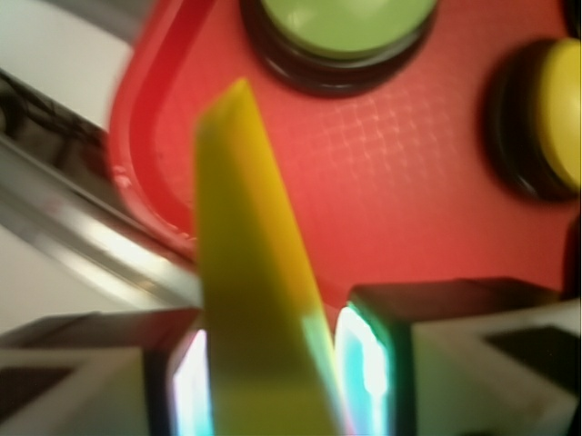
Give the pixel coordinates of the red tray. column 383, row 190
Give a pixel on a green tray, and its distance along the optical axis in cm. Not in view.
